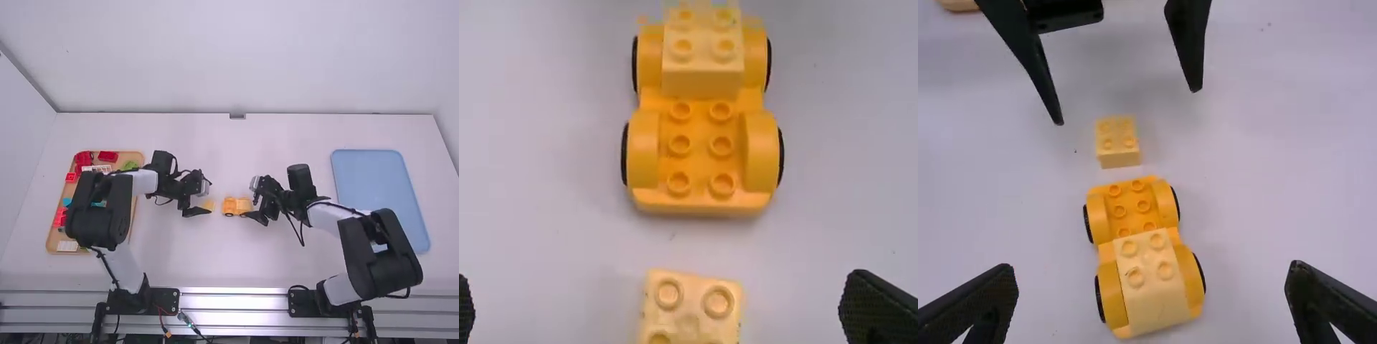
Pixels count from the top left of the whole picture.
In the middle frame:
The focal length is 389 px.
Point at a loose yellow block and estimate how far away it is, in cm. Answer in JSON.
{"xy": [687, 330], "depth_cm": 12.0}
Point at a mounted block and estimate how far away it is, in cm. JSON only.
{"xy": [702, 66], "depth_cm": 14.8}
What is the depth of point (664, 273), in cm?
12.9
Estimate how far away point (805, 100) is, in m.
0.185
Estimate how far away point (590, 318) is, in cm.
14.2
